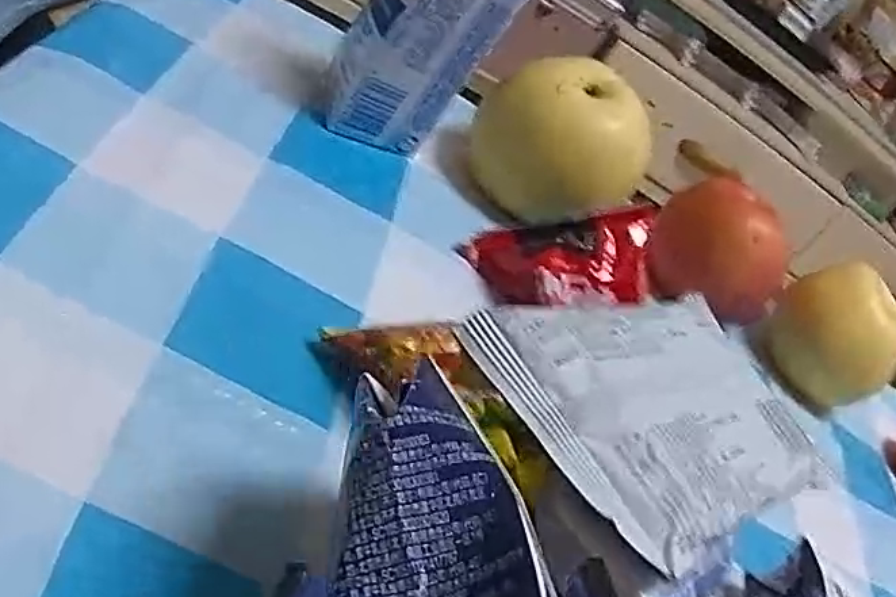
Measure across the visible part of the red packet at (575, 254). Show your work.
Actual size ≈ 7.7 cm
Edge pixels: (462, 256), (647, 253)
Size in the image = sqrt((647 - 462)^2 + (256 - 253)^2) = 185 px
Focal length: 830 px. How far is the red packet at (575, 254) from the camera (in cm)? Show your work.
Depth = focal length * actual size / size in the image = 830 * 7.7 / 185 = 34.5 cm
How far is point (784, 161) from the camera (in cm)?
138.9
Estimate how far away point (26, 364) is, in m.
0.201
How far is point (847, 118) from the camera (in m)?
1.349
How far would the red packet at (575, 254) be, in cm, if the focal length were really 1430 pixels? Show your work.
Depth = focal length * actual size / size in the image = 1430 * 7.7 / 185 = 59.5 cm
